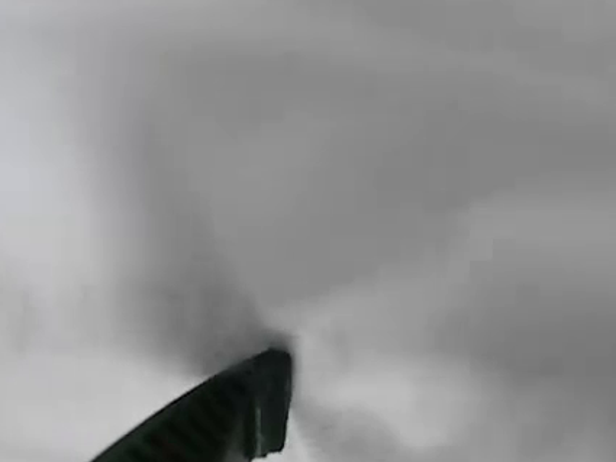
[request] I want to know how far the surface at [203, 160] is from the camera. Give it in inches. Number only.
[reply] 5
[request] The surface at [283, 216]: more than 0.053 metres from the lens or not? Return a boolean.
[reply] true
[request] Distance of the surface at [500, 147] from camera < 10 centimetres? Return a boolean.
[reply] false
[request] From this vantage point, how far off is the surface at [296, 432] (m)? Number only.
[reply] 0.14
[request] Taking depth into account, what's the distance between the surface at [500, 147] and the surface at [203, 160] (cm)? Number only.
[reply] 6
